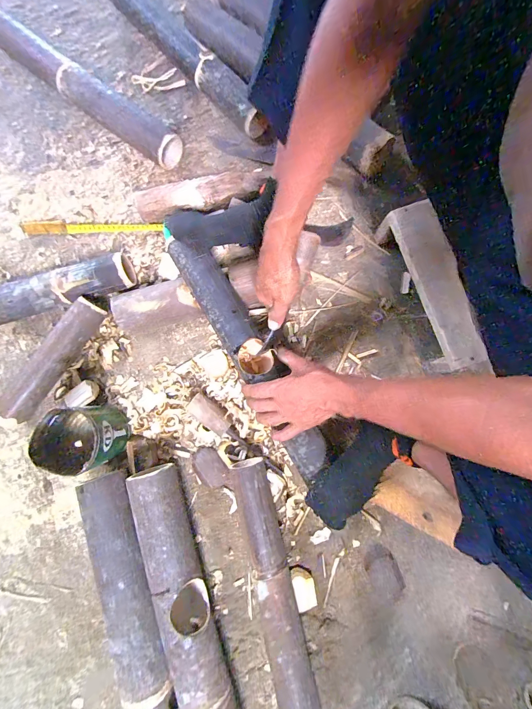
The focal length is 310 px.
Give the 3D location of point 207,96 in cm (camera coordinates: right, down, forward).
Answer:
(-12.0, -53.3, 64.3)

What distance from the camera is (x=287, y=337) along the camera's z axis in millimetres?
585

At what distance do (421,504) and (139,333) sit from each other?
57.3 centimetres

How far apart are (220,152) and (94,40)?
38.6 cm

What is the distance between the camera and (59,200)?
2.116 feet

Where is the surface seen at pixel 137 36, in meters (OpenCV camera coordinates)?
(-0.278, -0.691, 0.676)

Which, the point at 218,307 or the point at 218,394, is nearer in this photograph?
the point at 218,307

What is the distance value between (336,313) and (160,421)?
15.05 inches

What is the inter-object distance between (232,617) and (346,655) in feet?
0.653

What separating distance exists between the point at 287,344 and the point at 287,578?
38.3cm

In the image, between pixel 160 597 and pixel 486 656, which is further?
pixel 486 656

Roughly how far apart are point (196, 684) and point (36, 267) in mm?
755

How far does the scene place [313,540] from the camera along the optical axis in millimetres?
538

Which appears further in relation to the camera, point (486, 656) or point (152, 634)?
point (486, 656)

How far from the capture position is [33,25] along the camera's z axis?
67.3 centimetres

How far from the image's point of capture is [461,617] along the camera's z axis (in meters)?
0.521

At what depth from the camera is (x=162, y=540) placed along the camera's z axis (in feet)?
1.526

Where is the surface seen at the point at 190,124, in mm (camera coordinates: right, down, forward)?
(-161, -492, 665)

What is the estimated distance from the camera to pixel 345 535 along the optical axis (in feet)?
1.782

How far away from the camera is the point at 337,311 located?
591 millimetres

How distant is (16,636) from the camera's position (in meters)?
0.507
